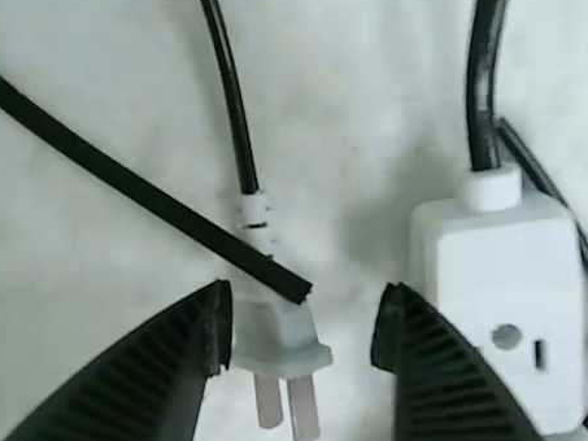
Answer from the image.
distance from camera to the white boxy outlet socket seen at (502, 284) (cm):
12.2
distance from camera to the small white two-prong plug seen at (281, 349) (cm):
12.4
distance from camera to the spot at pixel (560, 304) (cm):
12.3
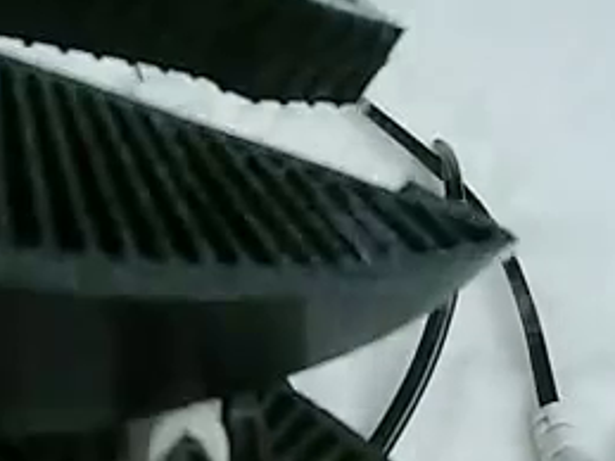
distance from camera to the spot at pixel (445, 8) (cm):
37.9
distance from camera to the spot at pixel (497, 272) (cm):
29.5
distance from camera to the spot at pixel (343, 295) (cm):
9.5
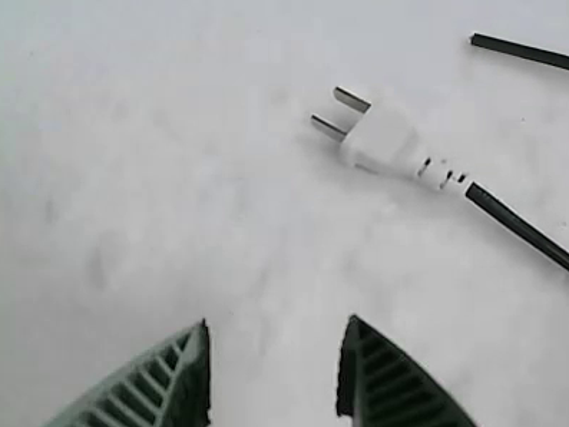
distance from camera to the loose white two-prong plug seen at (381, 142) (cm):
18.0
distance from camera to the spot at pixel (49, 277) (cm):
17.7
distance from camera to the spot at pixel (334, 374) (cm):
16.6
